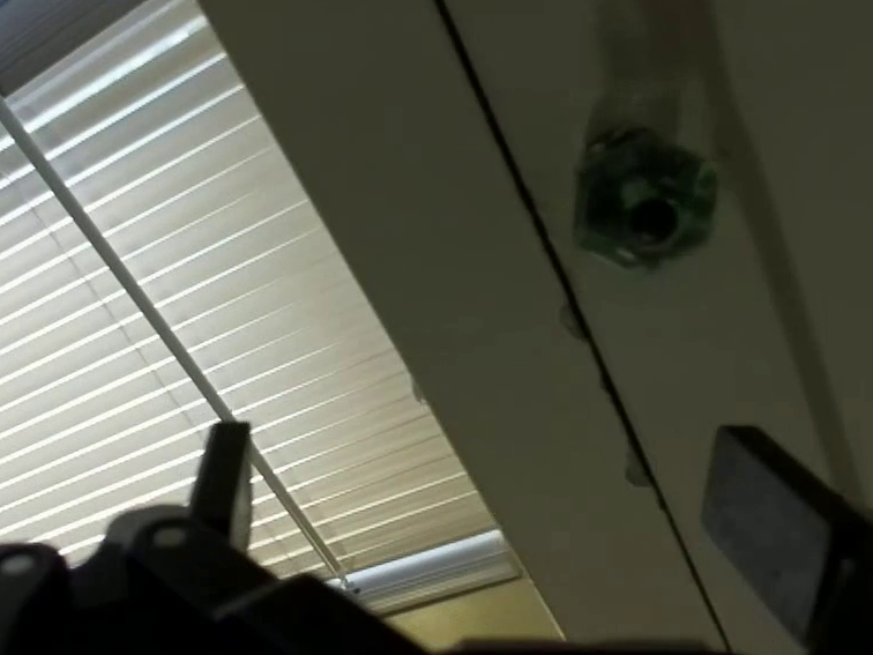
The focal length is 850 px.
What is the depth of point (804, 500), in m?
0.13
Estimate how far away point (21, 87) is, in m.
0.52
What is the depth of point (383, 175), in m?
0.20
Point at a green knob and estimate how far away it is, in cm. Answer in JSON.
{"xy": [647, 184], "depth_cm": 16.9}
